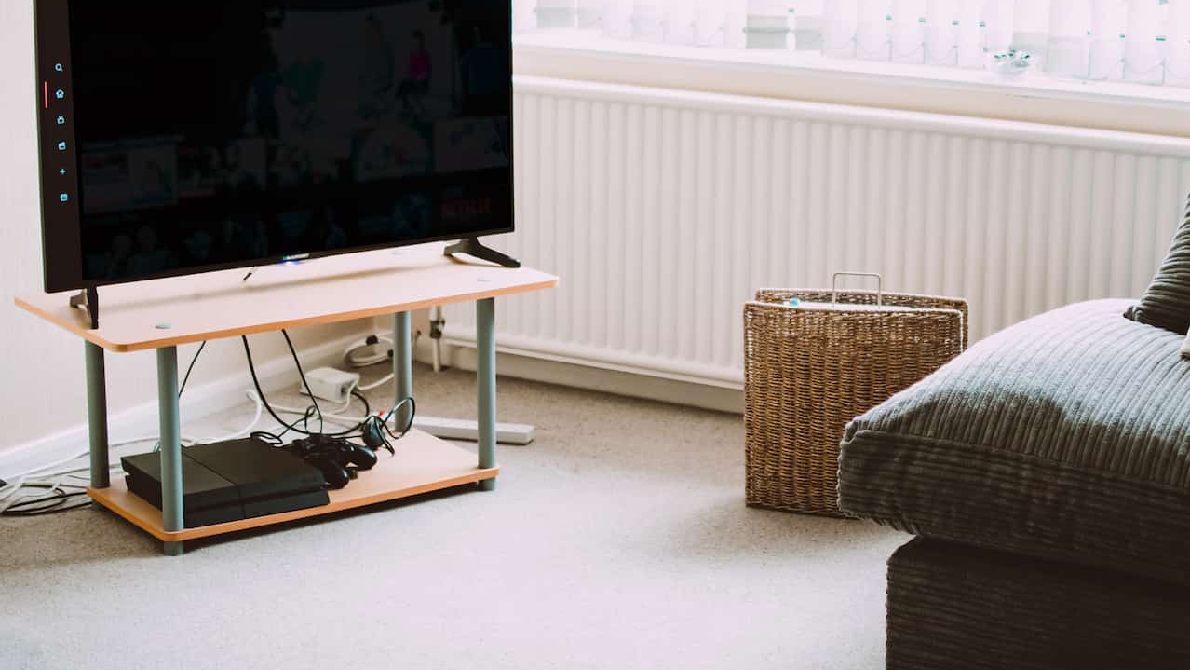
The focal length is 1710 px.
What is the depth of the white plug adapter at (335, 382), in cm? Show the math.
Edges: (303, 375), (355, 387)
Real size: about 12.6 cm
Size in pixels = sqrt((355 - 303)^2 + (387 - 375)^2) = 53 px
Depth = focal length * real size / size in pixels = 1710 * 12.6 / 53 = 406.5 cm
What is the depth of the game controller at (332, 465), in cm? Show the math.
Edges: (295, 439), (343, 486)
Real size: about 13.4 cm
Size in pixels = sqrt((343 - 295)^2 + (486 - 439)^2) = 67 px
Depth = focal length * real size / size in pixels = 1710 * 13.4 / 67 = 342.0 cm
